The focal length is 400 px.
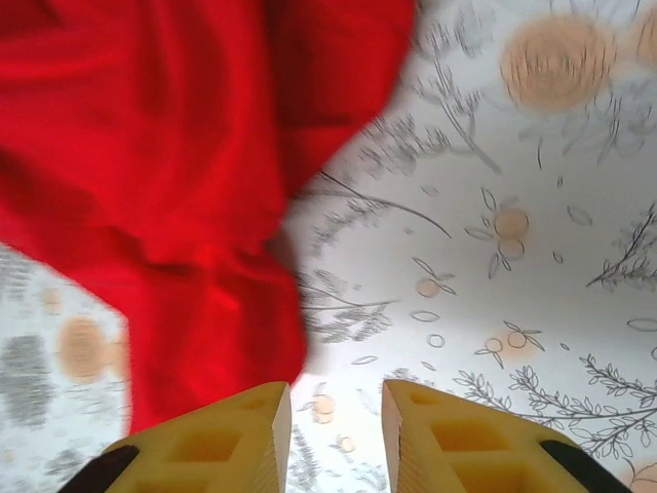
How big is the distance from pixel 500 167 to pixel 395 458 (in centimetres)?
12.6

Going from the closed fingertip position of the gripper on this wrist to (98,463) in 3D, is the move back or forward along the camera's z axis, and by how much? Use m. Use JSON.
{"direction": "back", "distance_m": 0.033}

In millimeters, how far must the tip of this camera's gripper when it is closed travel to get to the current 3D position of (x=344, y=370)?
94

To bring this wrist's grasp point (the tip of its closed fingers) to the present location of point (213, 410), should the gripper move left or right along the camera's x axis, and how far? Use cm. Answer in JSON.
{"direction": "left", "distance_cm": 2.4}

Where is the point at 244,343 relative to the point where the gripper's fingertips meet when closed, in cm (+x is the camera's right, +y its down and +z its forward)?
(-3.6, 0.3, 6.8)

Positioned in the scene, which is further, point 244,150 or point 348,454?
point 348,454

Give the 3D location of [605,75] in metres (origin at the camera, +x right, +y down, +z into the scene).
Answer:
(0.104, -0.065, 0.151)

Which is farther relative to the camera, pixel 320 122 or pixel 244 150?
pixel 320 122

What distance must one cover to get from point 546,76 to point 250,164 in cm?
12.3

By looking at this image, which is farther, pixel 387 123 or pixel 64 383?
pixel 64 383

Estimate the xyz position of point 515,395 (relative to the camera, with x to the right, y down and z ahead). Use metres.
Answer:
(0.073, 0.060, 0.158)

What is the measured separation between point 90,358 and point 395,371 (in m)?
0.188

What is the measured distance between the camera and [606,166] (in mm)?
150

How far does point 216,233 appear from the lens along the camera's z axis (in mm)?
165

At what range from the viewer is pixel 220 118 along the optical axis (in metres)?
0.156

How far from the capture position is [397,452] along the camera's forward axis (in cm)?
7.7

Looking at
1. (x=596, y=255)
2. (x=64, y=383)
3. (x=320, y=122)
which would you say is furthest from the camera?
(x=64, y=383)

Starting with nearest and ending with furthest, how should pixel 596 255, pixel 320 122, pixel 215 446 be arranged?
pixel 215 446 < pixel 596 255 < pixel 320 122

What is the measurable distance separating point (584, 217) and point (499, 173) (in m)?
0.036

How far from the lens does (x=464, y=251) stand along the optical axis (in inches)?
6.59

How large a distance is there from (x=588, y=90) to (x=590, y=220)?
0.164 feet

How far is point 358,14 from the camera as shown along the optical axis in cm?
16.9

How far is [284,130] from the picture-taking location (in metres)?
0.172

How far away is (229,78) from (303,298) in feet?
0.332

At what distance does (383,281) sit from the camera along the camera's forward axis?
179 mm

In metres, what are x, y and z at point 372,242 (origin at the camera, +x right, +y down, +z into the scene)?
(0.018, -0.002, 0.182)

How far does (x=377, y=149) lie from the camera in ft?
0.598
